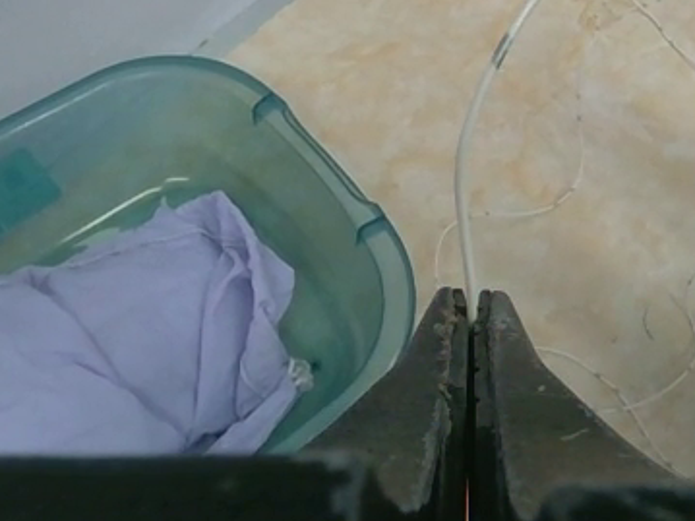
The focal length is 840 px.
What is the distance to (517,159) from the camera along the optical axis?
54.3 centimetres

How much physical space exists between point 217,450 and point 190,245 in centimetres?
10.7

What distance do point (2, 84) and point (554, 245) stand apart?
34.8 cm

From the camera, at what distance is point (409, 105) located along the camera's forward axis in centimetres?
56.9

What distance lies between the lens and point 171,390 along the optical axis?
1.408 feet

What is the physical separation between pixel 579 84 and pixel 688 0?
122mm

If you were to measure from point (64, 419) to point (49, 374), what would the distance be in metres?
0.02

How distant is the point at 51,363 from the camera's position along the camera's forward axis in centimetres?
40.3

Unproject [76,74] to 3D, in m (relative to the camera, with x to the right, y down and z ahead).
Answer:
(-0.173, -0.122, 0.567)

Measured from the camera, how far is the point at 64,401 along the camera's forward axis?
1.311ft

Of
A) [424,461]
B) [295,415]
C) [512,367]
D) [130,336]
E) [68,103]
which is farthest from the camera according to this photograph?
[68,103]

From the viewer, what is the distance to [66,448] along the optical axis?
1.303ft

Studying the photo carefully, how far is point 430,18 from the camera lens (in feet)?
1.97

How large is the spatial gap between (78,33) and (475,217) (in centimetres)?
27.5

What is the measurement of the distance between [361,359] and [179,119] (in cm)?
18.5

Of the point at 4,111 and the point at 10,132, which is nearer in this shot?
the point at 10,132

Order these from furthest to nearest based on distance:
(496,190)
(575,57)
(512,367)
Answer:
(575,57) → (496,190) → (512,367)

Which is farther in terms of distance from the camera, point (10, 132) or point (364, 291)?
point (10, 132)

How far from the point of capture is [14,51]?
0.52 meters

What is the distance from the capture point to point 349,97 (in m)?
0.57

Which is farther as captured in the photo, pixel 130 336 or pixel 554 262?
pixel 554 262

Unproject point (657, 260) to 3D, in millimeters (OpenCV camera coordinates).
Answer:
(193, 0, 501)

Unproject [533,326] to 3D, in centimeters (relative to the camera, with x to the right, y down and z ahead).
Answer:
(11.1, 3.9, 49.0)
